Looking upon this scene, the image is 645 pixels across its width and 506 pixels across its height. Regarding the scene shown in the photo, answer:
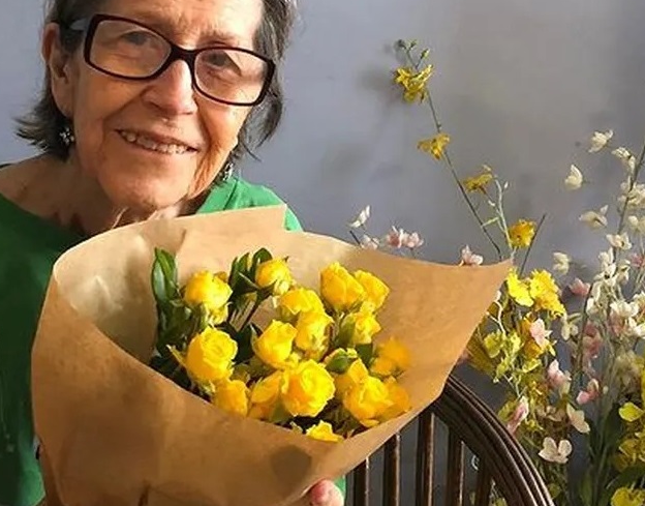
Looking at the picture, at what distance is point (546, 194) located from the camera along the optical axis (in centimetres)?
173

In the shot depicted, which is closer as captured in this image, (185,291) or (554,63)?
(185,291)

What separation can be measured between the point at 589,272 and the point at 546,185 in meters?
0.16

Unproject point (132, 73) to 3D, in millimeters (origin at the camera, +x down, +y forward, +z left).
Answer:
(-167, 1040, 177)

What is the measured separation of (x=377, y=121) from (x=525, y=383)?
436 mm

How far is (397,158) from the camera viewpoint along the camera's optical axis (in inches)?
65.8

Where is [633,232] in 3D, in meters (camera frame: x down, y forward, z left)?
(-0.03, 1.69, -0.47)

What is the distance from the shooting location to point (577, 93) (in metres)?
1.69

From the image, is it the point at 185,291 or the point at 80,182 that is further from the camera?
the point at 80,182

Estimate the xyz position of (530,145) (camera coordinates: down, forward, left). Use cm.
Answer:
(-16, 170, -32)

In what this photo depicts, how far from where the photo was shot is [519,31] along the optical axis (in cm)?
165

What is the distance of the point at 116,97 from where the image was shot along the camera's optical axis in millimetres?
1039

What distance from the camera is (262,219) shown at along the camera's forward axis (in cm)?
92

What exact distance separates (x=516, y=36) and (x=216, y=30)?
2.38 feet

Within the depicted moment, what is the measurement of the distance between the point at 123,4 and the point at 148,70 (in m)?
0.07

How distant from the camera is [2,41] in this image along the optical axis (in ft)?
5.02

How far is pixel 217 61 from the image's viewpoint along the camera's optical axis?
107 cm

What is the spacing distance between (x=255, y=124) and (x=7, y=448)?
0.48 metres

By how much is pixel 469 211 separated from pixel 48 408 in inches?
40.4

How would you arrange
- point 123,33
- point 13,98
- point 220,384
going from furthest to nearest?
1. point 13,98
2. point 123,33
3. point 220,384

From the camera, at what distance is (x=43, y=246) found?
3.66 ft

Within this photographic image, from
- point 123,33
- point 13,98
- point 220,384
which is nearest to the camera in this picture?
point 220,384
